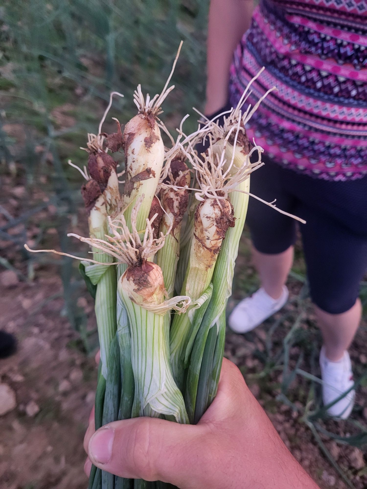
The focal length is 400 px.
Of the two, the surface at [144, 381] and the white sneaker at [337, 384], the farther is the white sneaker at [337, 384].
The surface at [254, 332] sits 99.6 cm from the camera.
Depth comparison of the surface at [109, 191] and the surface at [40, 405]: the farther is the surface at [40, 405].
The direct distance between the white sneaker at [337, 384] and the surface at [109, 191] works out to 68.3 cm.
